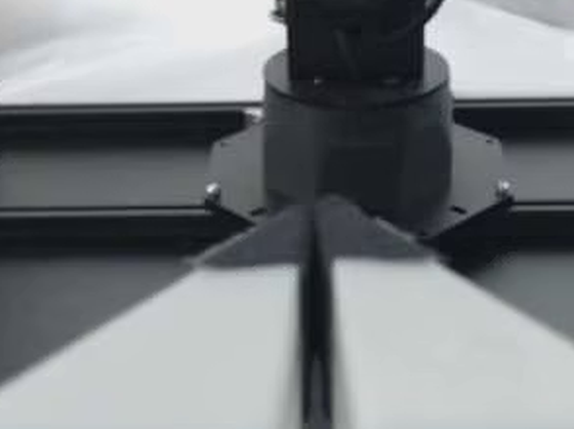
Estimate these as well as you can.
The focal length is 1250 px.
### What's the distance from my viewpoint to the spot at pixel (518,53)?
1.030 m

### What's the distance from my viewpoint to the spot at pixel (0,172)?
0.834 m

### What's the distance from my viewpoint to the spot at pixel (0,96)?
0.968 m

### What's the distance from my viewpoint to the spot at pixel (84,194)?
0.796 m

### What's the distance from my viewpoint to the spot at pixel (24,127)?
0.886 m

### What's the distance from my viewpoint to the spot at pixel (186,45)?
1.044 m

